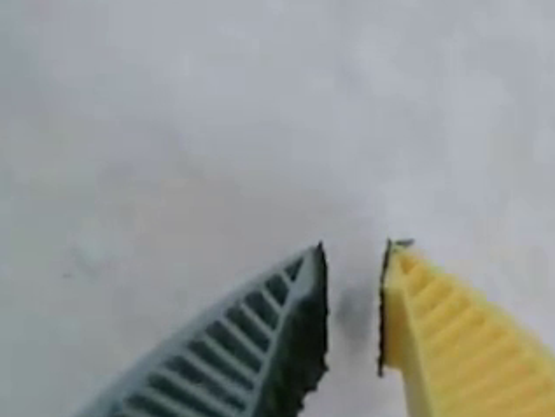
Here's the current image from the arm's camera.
Need depth of the surface at [480, 361] from the camera.
Options: 1.4 inches | 6.9 inches | 4.0 inches | 2.3 inches
=> 4.0 inches
Please tell me the depth of the surface at [142, 403] as seen from the camera.
Options: 3.8 inches | 2.3 inches | 1.4 inches | 0.8 inches
=> 3.8 inches
Which is the far one, the surface at [461, 128] or the surface at [140, 211]?
Options: the surface at [140, 211] | the surface at [461, 128]
=> the surface at [140, 211]
More than 10 inches between the camera and the surface at [422, 172]?
Options: No | Yes
=> No
Estimate how far the surface at [142, 403] lies from the surface at [167, 209] in the physical scene.
Options: 0.5 inches | 1.0 inches | 2.2 inches
=> 2.2 inches
